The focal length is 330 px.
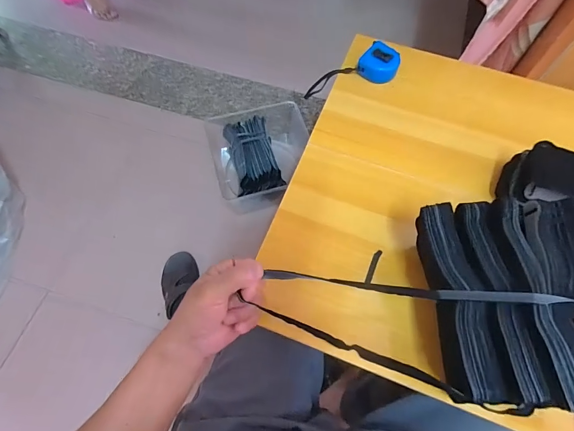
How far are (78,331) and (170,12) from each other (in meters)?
1.393

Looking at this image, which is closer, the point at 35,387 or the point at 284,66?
the point at 35,387

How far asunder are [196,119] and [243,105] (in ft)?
0.593

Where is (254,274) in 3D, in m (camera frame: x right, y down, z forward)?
(-0.033, 0.060, 0.338)

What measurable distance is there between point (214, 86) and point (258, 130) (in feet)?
1.303

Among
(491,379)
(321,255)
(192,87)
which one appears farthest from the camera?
(192,87)

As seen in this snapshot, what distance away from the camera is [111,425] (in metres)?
0.302

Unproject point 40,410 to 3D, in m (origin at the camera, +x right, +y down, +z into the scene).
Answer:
(-0.664, 0.526, 0.895)

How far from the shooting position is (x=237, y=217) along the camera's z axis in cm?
101.0

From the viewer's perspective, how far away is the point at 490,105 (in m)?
0.581

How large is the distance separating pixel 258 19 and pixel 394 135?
1261 mm

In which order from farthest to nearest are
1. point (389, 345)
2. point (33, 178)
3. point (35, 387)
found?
1. point (33, 178)
2. point (35, 387)
3. point (389, 345)

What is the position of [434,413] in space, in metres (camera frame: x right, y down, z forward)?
(0.207, 0.279, 0.468)

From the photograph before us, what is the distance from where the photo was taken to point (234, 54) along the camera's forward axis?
1558 millimetres

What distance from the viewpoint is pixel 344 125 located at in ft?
1.884

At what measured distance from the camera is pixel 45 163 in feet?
3.660

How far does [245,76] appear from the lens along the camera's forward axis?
1574 millimetres

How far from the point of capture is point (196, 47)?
1.496 metres

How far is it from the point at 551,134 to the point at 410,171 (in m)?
0.244

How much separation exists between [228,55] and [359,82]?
3.715 ft

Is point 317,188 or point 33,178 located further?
point 33,178

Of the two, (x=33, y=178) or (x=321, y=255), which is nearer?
(x=321, y=255)

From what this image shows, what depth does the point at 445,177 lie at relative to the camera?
0.533 metres
